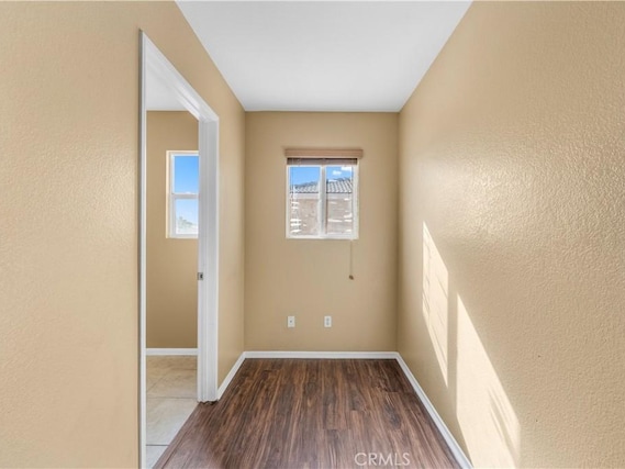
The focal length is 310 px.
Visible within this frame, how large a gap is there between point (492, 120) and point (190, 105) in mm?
1826

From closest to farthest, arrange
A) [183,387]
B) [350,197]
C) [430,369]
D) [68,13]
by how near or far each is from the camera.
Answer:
[68,13] < [430,369] < [183,387] < [350,197]

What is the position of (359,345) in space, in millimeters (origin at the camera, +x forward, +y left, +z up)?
(3241, -503, -1170)

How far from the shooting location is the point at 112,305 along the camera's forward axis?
1231 millimetres

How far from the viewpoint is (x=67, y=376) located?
102 cm

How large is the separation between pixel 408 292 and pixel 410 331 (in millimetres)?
345

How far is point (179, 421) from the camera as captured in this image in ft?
7.17

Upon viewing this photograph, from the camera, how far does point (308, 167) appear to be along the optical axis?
3318mm

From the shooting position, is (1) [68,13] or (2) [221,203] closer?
(1) [68,13]

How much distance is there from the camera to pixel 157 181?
3.37 m

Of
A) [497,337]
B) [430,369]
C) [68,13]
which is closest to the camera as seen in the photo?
[68,13]

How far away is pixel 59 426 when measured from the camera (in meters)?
0.99

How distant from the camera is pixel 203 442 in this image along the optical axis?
6.46ft

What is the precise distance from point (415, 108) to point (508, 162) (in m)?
1.55

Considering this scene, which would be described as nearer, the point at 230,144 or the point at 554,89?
the point at 554,89

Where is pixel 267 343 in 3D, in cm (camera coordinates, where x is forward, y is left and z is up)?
(327, 47, -114)

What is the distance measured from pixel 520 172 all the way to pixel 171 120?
3313 mm

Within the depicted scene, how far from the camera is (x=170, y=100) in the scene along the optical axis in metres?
3.09

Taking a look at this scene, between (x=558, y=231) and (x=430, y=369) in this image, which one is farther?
(x=430, y=369)

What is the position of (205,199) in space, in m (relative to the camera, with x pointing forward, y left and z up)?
(2.42, 0.82, 0.27)

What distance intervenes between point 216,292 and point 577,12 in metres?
2.46

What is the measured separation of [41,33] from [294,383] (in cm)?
265

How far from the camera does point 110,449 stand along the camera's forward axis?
1.23 m
